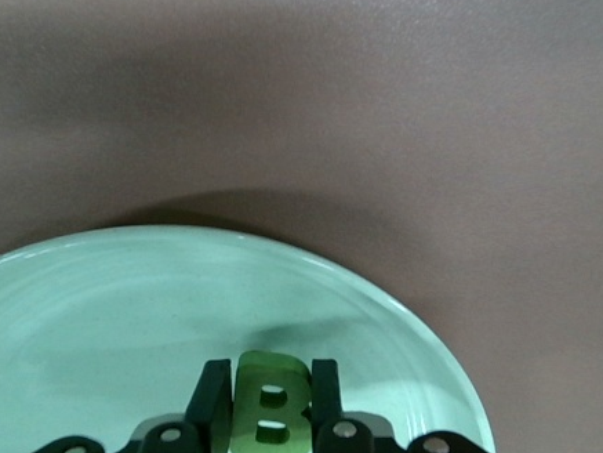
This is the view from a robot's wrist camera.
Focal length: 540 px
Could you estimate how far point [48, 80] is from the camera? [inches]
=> 5.6 in.
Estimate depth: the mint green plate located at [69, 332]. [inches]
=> 6.5 in.
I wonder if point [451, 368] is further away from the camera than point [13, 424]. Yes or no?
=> No.
